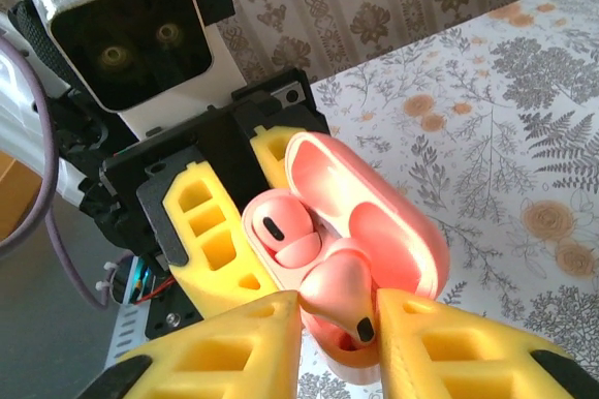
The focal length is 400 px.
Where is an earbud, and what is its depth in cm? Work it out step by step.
Location: (283, 226)
Opposite edges: (265, 201), (310, 261)
Apparent span = sqrt((310 - 265)^2 + (261 - 201)^2) = 75 px
Real span ≈ 2.0 cm
Depth = focal length * real span / apparent span = 400 * 2.0 / 75 = 10.7 cm
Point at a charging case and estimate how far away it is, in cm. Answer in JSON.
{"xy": [349, 201], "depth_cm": 10.5}
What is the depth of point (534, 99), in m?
0.452
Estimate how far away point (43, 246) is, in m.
0.584
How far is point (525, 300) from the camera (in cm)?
31.3
